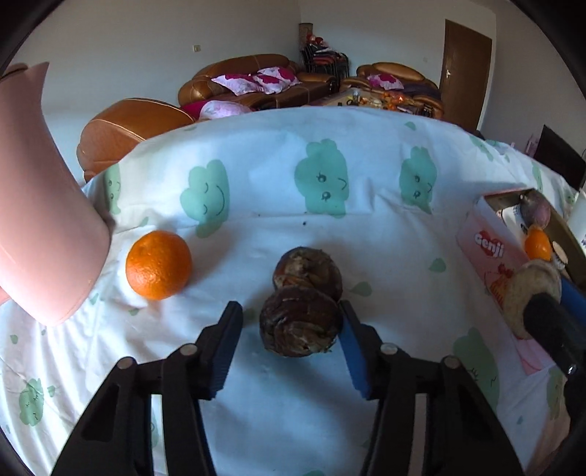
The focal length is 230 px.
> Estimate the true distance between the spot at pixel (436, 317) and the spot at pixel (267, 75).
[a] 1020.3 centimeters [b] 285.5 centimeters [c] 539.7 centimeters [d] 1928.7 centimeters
b
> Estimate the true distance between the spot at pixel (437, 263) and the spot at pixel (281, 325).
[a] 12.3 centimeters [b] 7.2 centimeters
a
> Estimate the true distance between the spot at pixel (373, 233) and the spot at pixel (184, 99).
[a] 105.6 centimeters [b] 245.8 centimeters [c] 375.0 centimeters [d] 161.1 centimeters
b
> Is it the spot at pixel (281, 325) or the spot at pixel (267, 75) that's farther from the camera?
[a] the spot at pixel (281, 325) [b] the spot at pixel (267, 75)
b
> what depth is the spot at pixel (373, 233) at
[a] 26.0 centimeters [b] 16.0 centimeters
b
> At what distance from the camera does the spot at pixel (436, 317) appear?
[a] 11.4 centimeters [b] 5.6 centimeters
a
